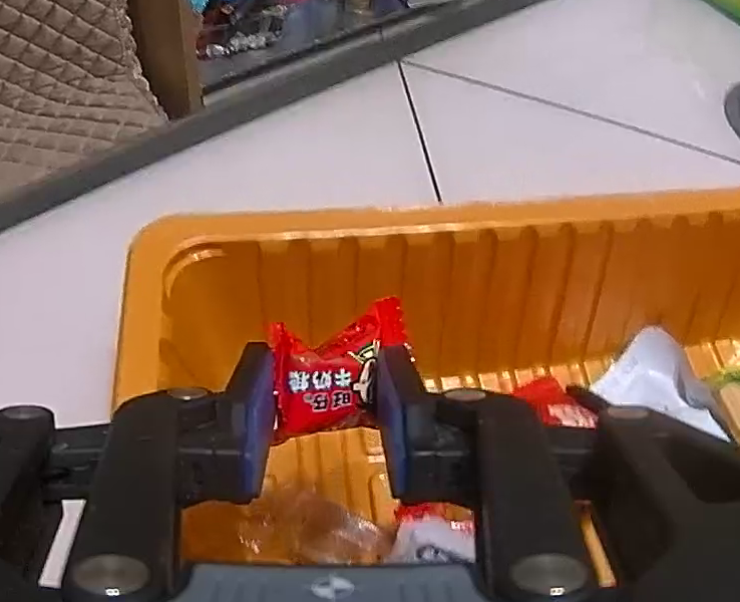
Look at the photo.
Quick one: how much further out is the surface at (x=348, y=53) than the surface at (x=389, y=217)? 171 millimeters
How distant is the surface at (x=348, y=53) from the surface at (x=460, y=211)? 205 millimeters
What distance separates the surface at (x=110, y=42) from the surface at (x=406, y=92)? 636 millimeters
How far from the camera would you say the surface at (x=650, y=341) is? 277 millimeters
What distance separates the surface at (x=460, y=211) from the camera? 248 millimeters
Less than 62 millimeters from the camera: is that where the surface at (x=52, y=470) is? Write 1 for yes and 0 for no. 0
